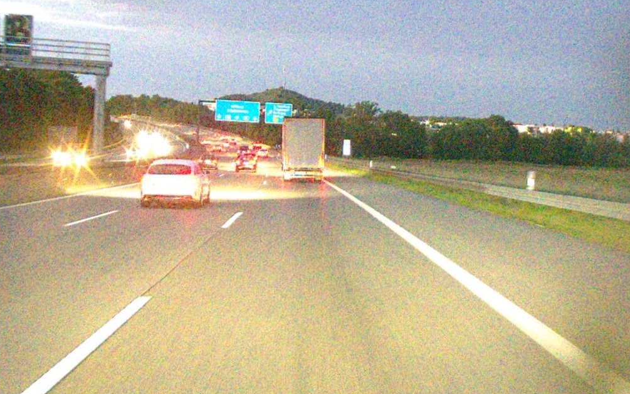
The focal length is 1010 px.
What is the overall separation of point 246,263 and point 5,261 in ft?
11.3

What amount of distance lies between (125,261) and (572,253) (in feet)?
24.0

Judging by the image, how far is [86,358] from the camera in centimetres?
774

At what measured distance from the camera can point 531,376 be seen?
7.26 meters

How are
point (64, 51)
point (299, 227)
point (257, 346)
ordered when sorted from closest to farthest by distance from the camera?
point (257, 346), point (299, 227), point (64, 51)

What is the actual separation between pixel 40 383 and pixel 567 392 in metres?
3.51

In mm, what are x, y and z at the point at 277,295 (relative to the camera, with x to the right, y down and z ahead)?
(-418, 1042, 11271)

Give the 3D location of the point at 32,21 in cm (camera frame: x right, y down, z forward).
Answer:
(-1616, -954, 5802)

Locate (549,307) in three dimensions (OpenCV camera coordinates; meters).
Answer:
(2.44, 1.10, 10.50)

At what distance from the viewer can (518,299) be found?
11.2m

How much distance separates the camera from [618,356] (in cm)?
804

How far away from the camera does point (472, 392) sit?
673 cm

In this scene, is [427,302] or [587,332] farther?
[427,302]

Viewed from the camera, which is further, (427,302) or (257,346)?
(427,302)

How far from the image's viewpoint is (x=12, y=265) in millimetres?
14127

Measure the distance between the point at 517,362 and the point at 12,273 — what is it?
7781mm

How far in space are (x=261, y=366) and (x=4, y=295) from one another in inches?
190

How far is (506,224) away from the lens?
24.2 meters

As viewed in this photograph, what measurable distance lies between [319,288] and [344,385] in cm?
500

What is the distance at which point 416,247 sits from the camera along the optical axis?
57.7ft

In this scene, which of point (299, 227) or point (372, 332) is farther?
point (299, 227)

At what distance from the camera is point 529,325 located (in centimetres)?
936

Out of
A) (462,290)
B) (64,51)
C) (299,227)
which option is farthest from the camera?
(64,51)
